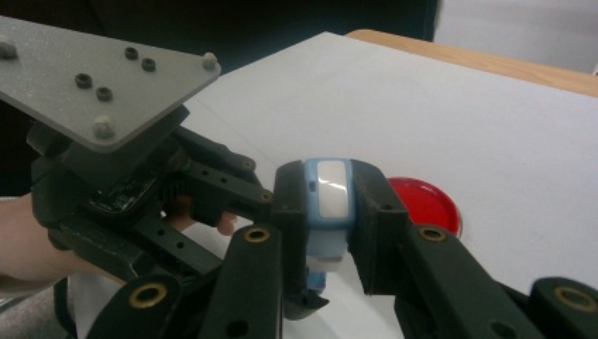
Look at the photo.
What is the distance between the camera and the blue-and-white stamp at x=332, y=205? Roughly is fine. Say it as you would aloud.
nine centimetres
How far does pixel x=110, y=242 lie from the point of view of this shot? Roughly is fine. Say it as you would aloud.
twelve centimetres
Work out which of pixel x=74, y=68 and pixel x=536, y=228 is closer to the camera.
pixel x=74, y=68
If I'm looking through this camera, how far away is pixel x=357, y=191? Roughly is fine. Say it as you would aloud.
nine centimetres
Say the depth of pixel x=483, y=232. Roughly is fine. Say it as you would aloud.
twenty-two centimetres
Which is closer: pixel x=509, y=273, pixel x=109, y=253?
pixel x=109, y=253
